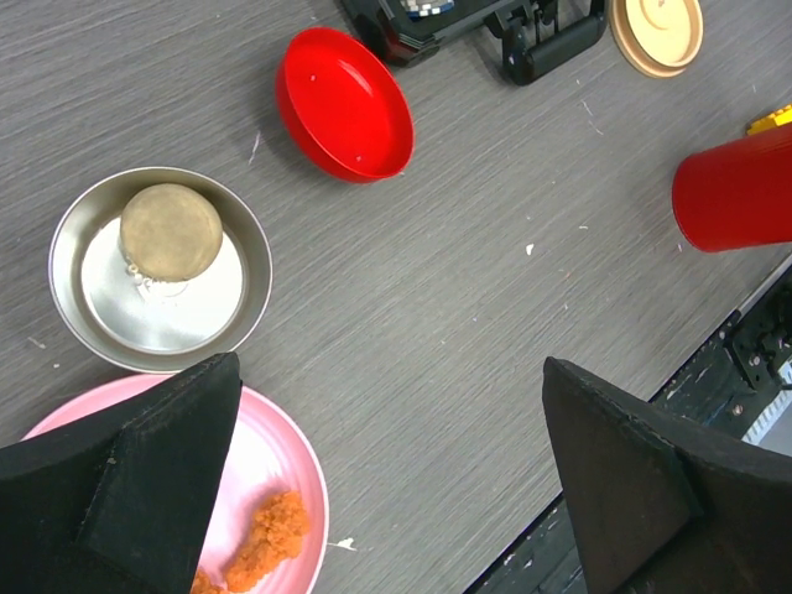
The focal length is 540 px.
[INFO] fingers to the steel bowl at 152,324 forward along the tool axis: 12.5 centimetres
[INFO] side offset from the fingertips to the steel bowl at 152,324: Left by 15.4 centimetres
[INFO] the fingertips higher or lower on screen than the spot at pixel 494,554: Higher
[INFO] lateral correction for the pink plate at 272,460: Left
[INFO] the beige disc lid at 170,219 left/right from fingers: Left by 13.1 centimetres
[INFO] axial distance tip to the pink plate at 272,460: 6.7 centimetres
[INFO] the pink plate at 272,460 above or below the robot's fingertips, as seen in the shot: Below
